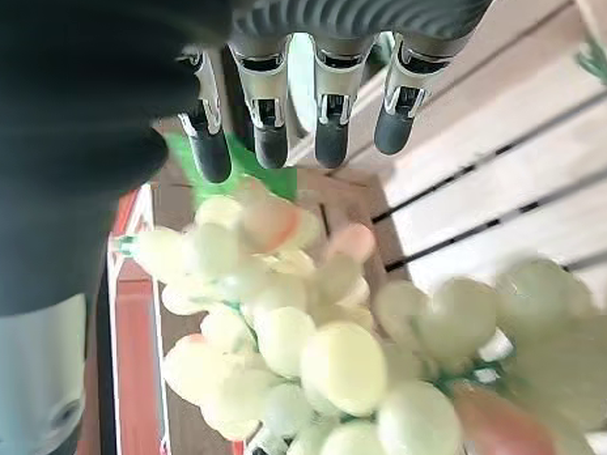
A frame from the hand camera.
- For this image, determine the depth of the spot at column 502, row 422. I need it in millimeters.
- roughly 110 millimeters
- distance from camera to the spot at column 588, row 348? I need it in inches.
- roughly 4.5 inches
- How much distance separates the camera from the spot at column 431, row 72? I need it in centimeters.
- roughly 13.0 centimeters
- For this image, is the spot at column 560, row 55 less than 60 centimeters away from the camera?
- yes
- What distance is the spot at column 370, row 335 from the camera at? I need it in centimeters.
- roughly 11.6 centimeters
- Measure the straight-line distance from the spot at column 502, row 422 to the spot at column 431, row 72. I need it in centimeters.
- roughly 10.4 centimeters
